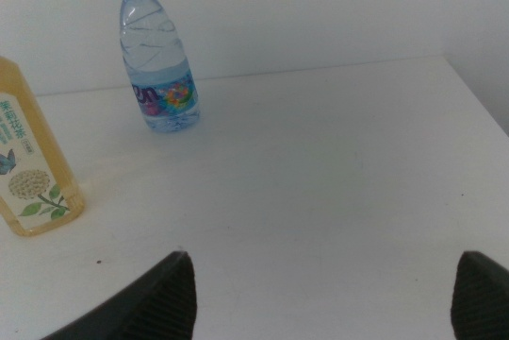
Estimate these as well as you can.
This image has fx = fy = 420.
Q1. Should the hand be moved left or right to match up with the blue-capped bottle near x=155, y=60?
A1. left

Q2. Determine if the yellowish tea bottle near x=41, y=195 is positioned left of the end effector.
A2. yes

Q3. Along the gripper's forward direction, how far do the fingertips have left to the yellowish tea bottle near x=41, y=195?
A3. 22.2 centimetres

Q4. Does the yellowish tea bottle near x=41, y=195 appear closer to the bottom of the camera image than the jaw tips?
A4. no

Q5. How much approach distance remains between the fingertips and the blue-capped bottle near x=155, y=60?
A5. 35.9 centimetres

